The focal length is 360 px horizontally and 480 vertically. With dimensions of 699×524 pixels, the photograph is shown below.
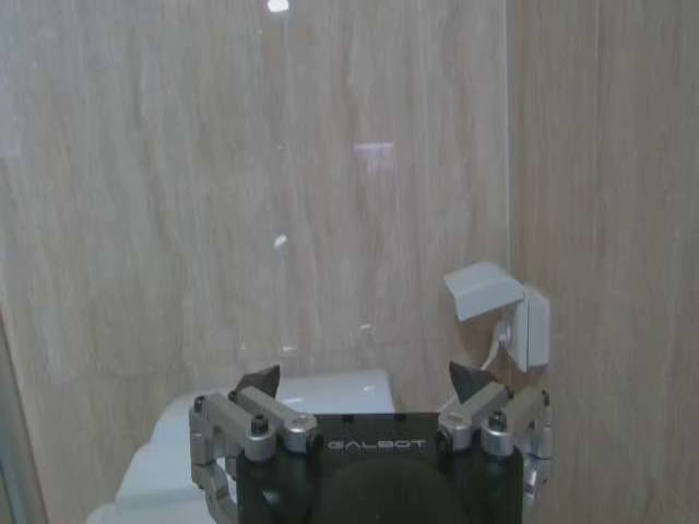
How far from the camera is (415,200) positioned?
0.69 meters

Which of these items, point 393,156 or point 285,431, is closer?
point 285,431

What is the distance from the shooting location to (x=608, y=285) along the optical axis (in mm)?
438

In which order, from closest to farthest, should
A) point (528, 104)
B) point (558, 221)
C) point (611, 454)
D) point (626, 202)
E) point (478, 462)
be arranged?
1. point (478, 462)
2. point (626, 202)
3. point (611, 454)
4. point (558, 221)
5. point (528, 104)

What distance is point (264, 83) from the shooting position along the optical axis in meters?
0.67

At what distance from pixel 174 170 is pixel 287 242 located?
0.24 metres

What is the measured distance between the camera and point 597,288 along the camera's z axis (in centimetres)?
45.8

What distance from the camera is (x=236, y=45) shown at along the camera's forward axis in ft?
2.17

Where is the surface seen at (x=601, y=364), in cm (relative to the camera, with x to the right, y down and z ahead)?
(32.3, 9.5, 46.0)

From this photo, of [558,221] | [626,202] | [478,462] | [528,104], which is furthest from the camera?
[528,104]

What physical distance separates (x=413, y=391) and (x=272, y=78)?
0.54m

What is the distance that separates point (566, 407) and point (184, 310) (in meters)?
0.71

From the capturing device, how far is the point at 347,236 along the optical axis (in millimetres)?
704

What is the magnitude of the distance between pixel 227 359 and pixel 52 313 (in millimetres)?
368

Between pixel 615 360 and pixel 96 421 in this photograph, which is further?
pixel 96 421

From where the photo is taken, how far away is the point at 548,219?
561mm

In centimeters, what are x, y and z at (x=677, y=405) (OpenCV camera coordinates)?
(32.7, 10.5, 35.7)

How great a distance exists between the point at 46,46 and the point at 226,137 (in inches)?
14.39

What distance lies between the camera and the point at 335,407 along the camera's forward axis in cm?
57.4

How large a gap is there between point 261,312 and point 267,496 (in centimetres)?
62.8

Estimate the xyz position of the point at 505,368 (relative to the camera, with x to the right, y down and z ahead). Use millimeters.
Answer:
(298, 149, 695)

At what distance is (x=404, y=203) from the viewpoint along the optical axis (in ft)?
2.28

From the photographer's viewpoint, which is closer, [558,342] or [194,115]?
[558,342]
